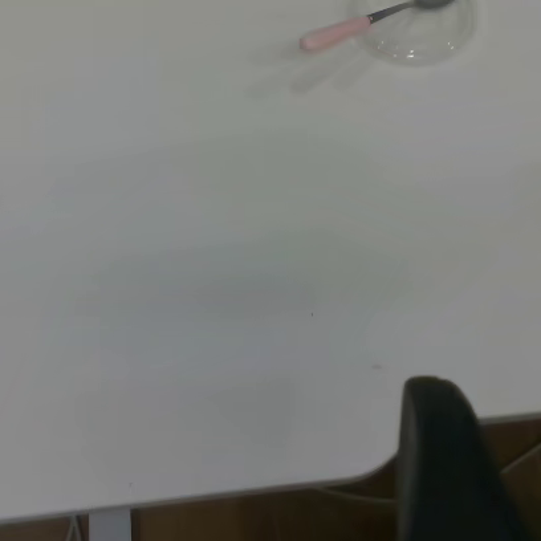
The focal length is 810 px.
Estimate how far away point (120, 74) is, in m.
0.567
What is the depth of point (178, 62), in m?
0.570
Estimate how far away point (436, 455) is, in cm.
10.0
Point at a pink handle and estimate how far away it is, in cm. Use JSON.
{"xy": [321, 37], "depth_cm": 57.5}
